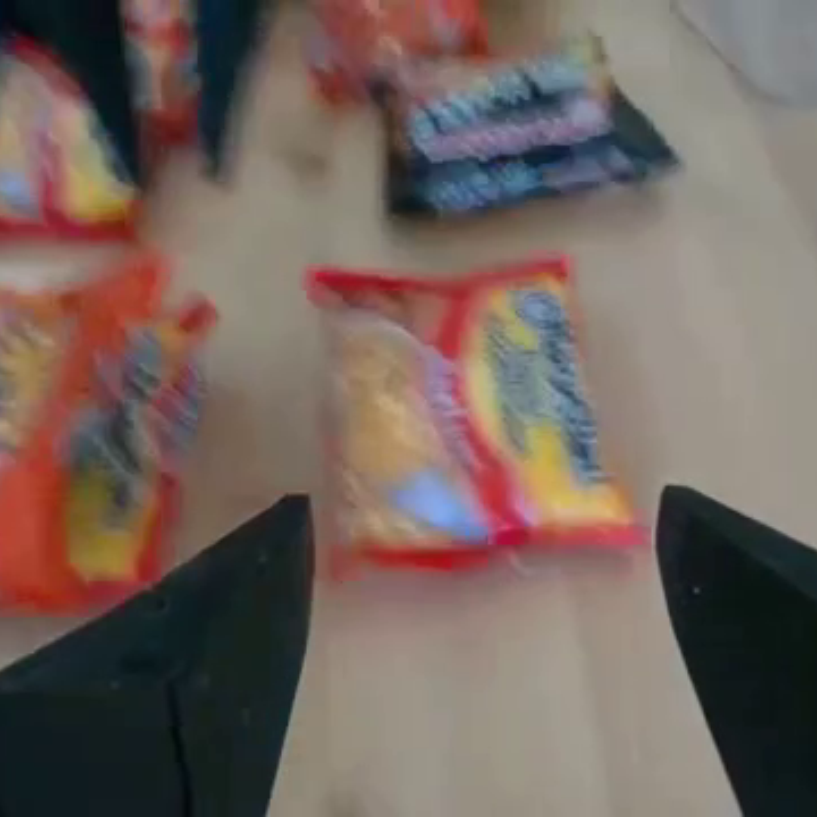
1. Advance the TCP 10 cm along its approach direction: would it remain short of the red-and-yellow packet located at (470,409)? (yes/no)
yes
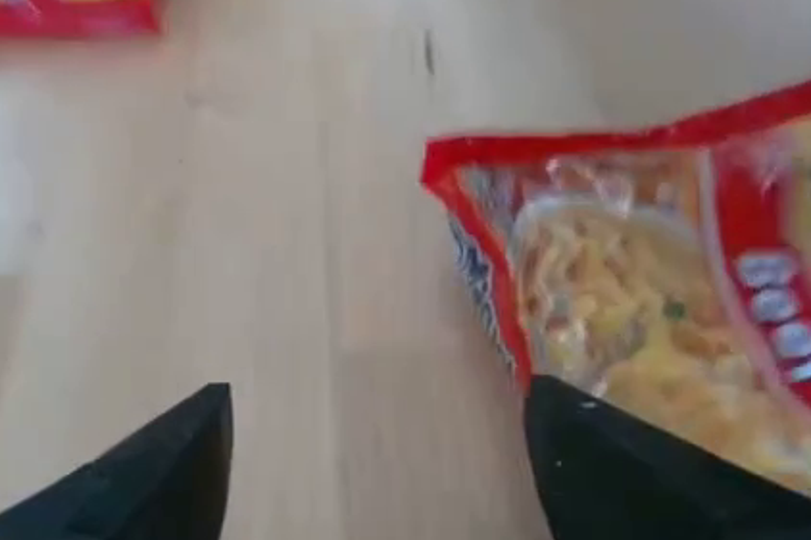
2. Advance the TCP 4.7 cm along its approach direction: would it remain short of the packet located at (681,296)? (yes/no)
no
